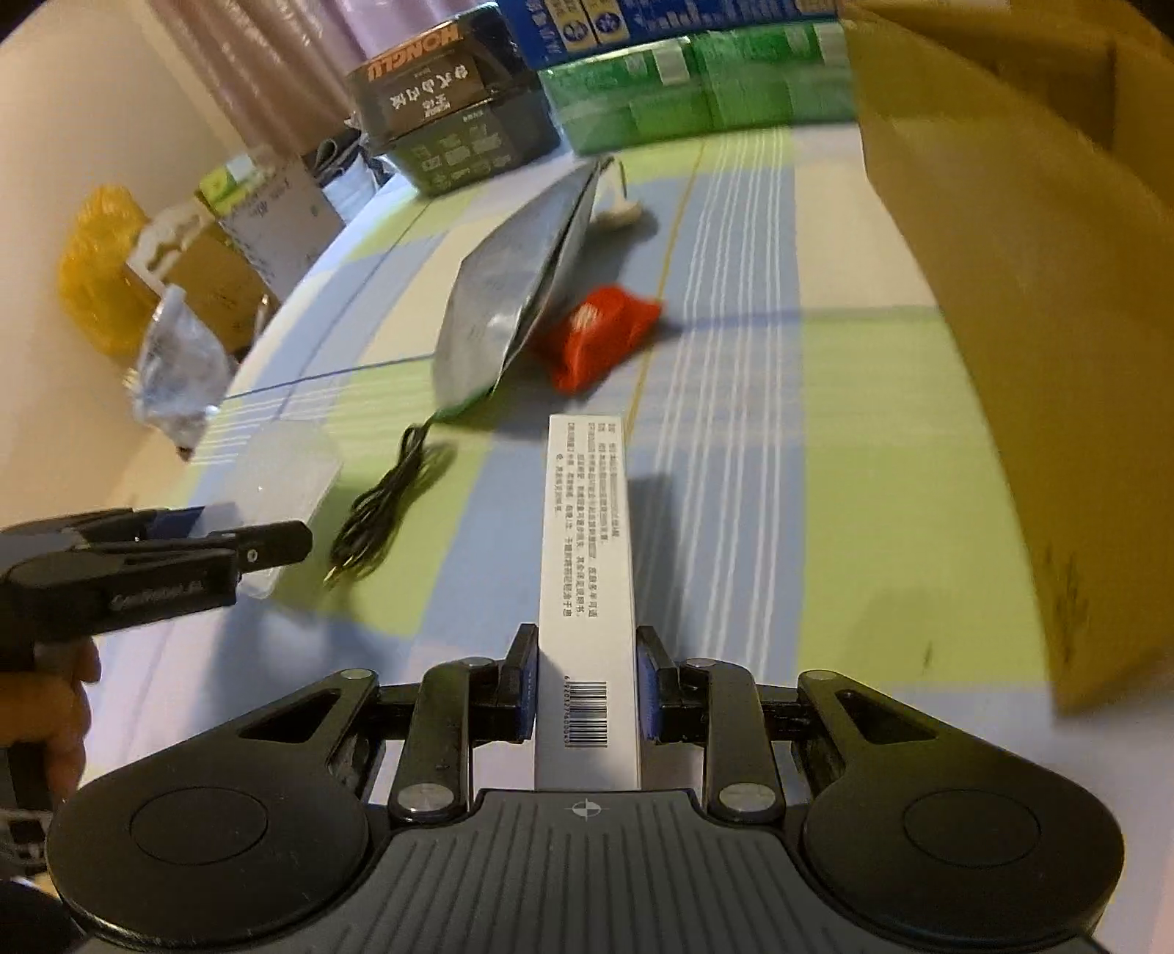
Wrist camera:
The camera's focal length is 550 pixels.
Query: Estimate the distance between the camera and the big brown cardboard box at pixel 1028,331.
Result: 11.5 cm.
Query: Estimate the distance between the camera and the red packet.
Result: 25.6 cm.
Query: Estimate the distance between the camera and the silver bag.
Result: 24.8 cm.
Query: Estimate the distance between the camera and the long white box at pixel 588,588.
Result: 13.3 cm.
